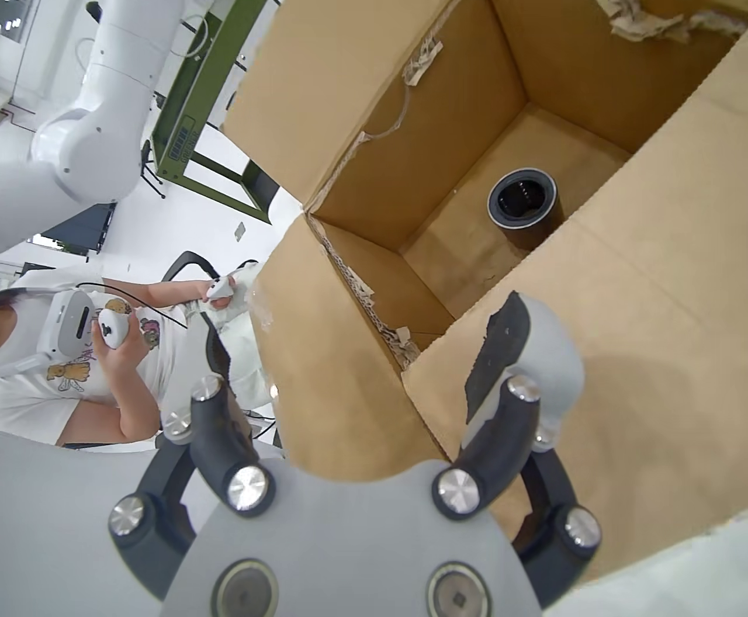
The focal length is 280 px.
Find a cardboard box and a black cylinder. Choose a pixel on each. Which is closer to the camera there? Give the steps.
Cardboard box: pixel (393, 170), depth: about 27.0 cm
Black cylinder: pixel (523, 202), depth: about 22.9 cm
Compare the depths: 22.9 < 27.0
Closer: black cylinder
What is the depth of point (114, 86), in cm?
30.4
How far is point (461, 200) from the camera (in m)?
0.32
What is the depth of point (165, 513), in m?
0.06
